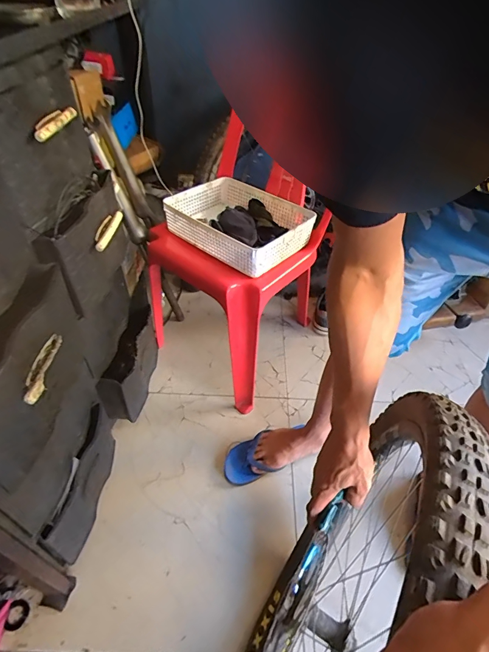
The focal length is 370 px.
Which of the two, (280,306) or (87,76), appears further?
(280,306)

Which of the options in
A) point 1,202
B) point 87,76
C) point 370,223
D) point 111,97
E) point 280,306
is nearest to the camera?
point 370,223

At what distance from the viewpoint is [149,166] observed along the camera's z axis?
123.6cm

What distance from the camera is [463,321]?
1.229 m

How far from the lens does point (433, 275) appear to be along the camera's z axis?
1.907ft

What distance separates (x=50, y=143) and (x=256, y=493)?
86.5cm

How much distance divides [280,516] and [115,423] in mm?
507

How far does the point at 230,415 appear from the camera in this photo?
1095mm

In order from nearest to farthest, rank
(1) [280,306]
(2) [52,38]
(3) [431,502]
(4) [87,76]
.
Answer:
(3) [431,502], (2) [52,38], (4) [87,76], (1) [280,306]

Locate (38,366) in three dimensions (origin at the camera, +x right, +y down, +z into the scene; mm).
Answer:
(-292, 57, 529)

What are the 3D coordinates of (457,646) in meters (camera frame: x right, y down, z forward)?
(0.115, 0.174, 0.202)

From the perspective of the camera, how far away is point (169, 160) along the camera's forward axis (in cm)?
136.4

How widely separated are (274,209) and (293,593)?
82.9cm

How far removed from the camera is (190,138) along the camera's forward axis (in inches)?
55.04

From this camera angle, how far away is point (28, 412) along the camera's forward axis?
1.703 feet

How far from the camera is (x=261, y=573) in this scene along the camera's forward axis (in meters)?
0.803

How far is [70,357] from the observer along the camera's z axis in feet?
2.205

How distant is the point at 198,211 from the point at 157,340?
1.375ft

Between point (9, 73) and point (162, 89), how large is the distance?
2.850ft

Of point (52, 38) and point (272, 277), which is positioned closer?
point (52, 38)

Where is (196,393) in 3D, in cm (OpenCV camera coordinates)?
(-14.9, 20.7, 114.6)

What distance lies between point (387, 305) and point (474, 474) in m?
0.188

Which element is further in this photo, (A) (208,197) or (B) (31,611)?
(A) (208,197)
